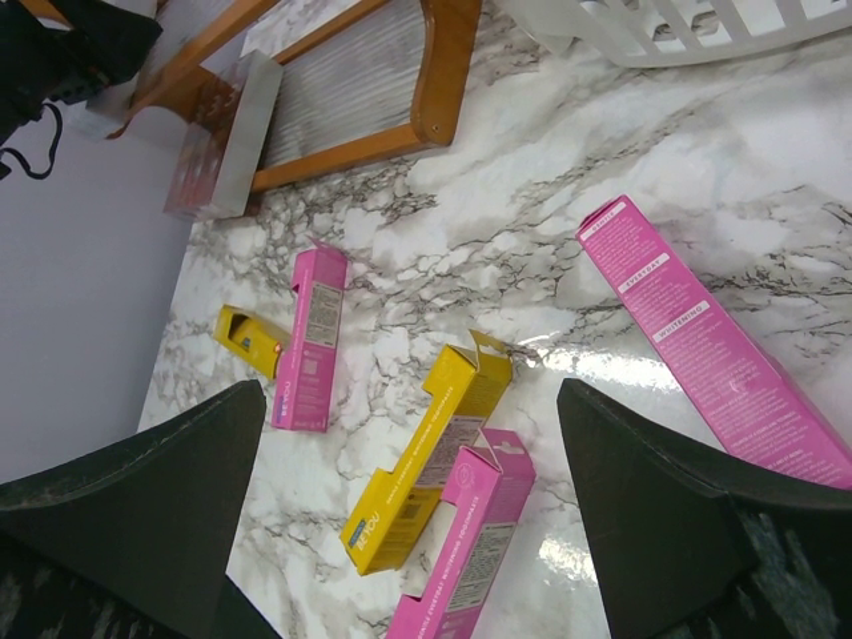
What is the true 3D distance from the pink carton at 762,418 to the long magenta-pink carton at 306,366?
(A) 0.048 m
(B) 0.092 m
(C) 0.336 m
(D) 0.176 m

C

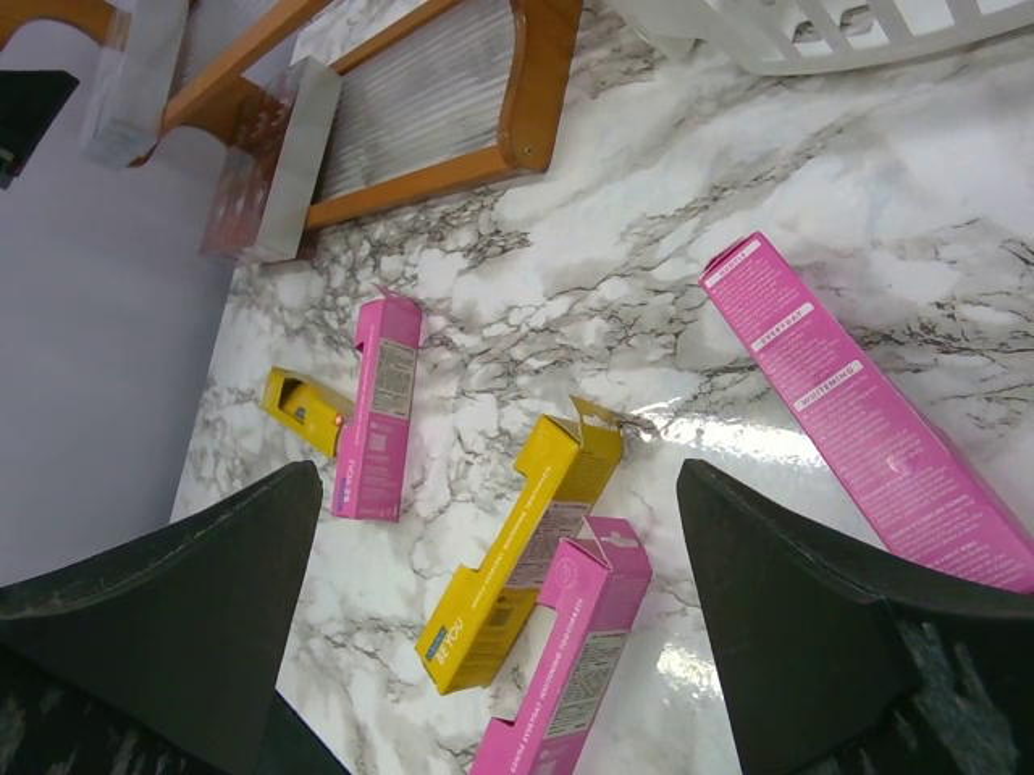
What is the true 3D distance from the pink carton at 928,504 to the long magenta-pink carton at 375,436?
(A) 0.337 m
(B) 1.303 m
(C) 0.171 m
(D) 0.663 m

A

